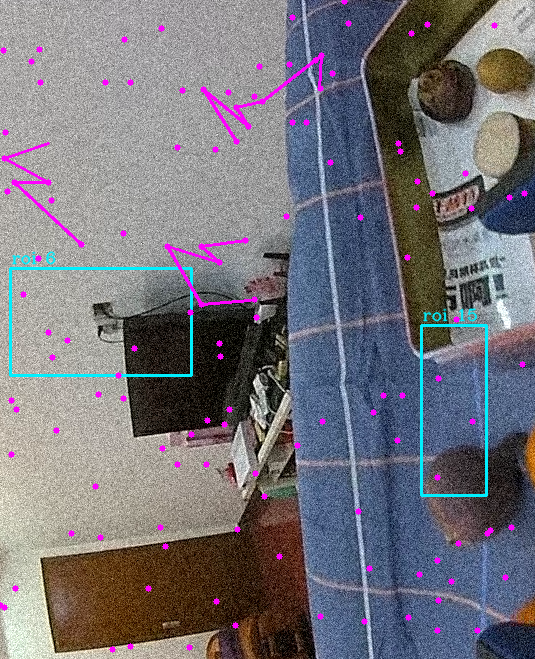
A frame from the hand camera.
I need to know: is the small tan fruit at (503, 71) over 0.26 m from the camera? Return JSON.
{"answer": false}
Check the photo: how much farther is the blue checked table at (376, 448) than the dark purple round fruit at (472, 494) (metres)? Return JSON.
{"answer_m": 0.091}
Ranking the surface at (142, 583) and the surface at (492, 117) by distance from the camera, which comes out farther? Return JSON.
{"answer": "surface at (142, 583)"}
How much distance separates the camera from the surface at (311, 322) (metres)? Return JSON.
{"answer_m": 0.317}
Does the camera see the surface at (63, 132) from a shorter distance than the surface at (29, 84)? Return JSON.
{"answer": false}
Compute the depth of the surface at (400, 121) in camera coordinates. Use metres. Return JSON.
{"answer_m": 0.267}
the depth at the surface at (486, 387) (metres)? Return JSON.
{"answer_m": 0.230}
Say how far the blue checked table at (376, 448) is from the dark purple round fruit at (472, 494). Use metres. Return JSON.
{"answer_m": 0.094}
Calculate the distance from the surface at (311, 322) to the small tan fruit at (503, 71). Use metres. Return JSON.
{"answer_m": 0.199}
